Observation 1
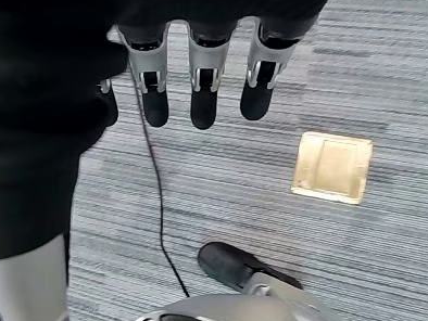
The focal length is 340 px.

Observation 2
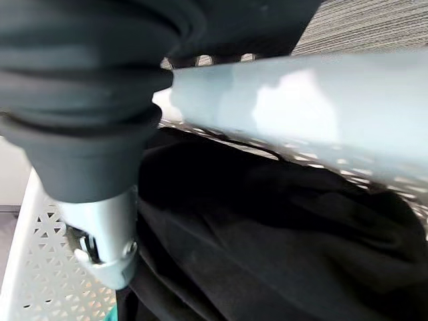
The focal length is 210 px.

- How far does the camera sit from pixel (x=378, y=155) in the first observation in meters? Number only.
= 0.604
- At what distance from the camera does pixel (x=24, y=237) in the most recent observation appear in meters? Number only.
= 0.165
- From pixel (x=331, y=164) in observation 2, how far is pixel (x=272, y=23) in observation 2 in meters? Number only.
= 0.055
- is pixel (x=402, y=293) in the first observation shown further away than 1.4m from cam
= no
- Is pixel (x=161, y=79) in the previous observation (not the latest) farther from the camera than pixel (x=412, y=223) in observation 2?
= yes
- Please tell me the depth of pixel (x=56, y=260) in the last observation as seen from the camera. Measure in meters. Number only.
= 0.187
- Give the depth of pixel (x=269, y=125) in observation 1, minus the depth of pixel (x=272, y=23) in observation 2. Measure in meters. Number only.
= 0.553
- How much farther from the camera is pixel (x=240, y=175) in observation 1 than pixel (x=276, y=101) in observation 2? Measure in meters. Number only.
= 0.537
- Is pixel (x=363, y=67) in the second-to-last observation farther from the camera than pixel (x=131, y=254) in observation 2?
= yes
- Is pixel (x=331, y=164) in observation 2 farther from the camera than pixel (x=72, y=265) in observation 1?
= no
